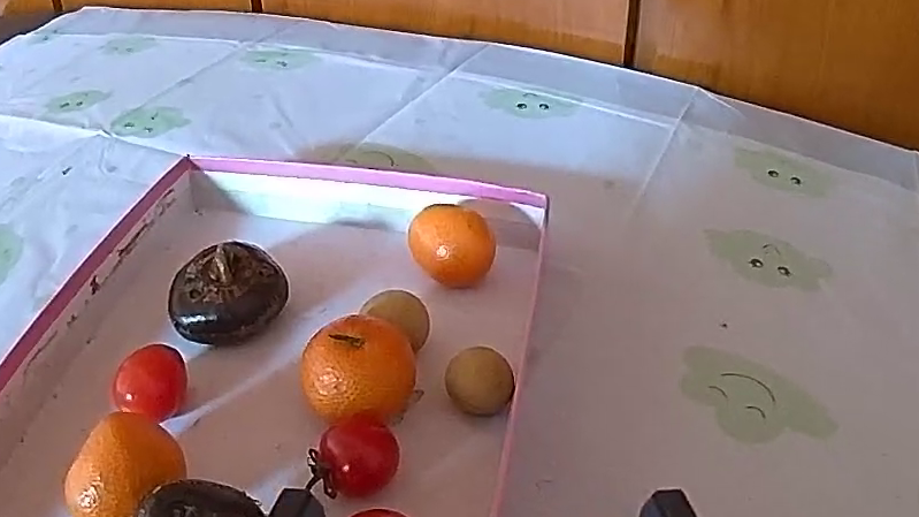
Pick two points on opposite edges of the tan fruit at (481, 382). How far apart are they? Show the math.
Real size ≈ 2.5 cm
Edge pixels: (454, 356), (505, 406)
Apparent size = √((505 - 454)² + (406 - 356)²) = 71 px
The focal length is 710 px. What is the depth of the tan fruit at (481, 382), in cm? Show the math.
Depth = focal length · real size / apparent size = 710 · 2.5 / 71 = 25.0 cm
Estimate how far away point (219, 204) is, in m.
0.340
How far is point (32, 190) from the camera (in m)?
0.374
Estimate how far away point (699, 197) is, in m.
0.372
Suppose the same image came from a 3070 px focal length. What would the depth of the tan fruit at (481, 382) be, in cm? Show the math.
Depth = focal length · real size / apparent size = 3070 · 2.5 / 71 = 108.1 cm
